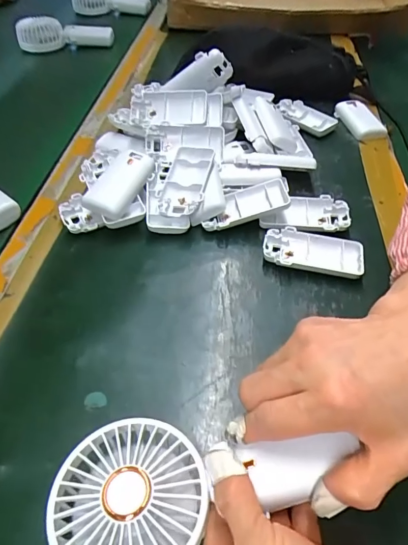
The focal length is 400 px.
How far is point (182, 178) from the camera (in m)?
0.411
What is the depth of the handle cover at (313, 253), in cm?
38.6
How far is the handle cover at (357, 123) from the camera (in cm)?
56.1
